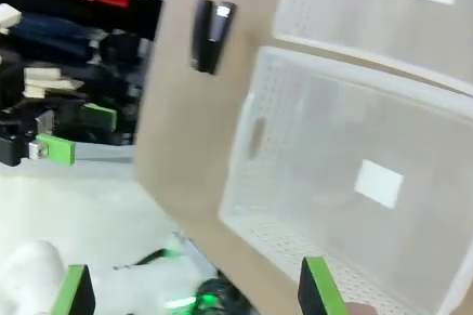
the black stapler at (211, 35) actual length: 12 centimeters
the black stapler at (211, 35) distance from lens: 60 centimeters
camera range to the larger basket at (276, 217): 49 centimeters
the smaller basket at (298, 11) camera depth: 40 centimeters
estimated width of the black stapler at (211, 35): 6 centimeters
